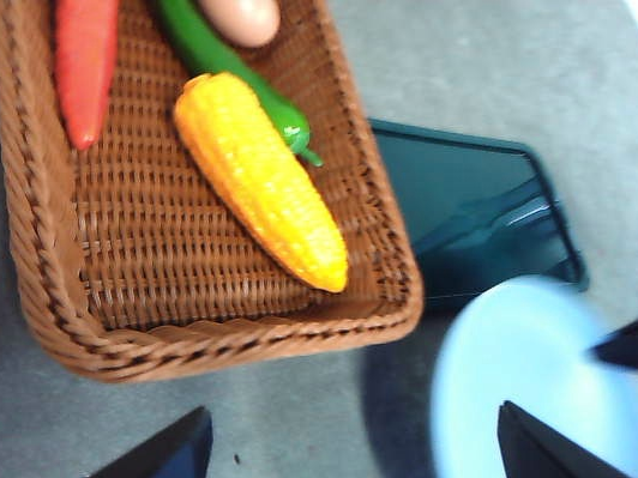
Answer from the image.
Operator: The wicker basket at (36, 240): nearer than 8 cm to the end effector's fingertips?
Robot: nope
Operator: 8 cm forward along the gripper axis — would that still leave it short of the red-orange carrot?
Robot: yep
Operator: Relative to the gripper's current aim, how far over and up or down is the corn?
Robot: Move the gripper 5.0 cm to the left and 2.3 cm up.
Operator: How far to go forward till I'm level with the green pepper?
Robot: 25.6 cm from the fingertips.
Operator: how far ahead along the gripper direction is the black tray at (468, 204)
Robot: 36.8 cm or so.
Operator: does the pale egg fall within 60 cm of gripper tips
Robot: yep
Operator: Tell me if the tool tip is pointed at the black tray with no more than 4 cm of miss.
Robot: nope
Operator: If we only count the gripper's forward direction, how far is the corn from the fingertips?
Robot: Something like 19.1 cm.
